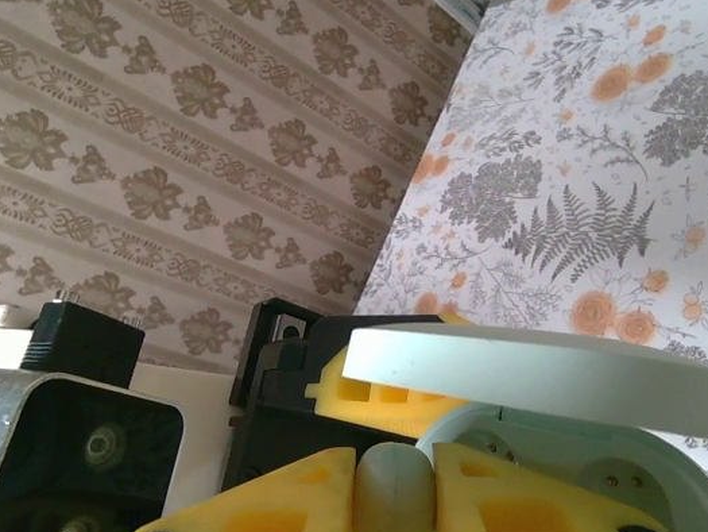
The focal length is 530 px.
depth from camera for the surface at (x=608, y=131)
No need to be exact.
It's 49 centimetres away.

Where along the depth axis is the lid located at (x=545, y=378), counting from the camera? No need to be exact.
It's 6 centimetres away.

how far away is the surface at (x=460, y=404) from the camera in this shot
No need to be exact.
The depth is 11 centimetres.

How far into the scene is the small mint-green earbud located at (x=394, y=501), counting from the camera? No need to be exact.
The small mint-green earbud located at (x=394, y=501) sits about 8 centimetres away.

What distance separates the surface at (x=418, y=11) from the camera? No need to be exact.
Around 78 centimetres.

Let me know the depth of the surface at (x=548, y=239). No need to be exact.
50 centimetres or so.

How far would I have to move to get from the lid located at (x=545, y=378) to the surface at (x=185, y=473) in a straight line? No need to be exact.
Roughly 11 centimetres.

How far away does the surface at (x=475, y=485) sit from the point where this was shot? No need to be exact.
The camera is 7 centimetres from the surface at (x=475, y=485).

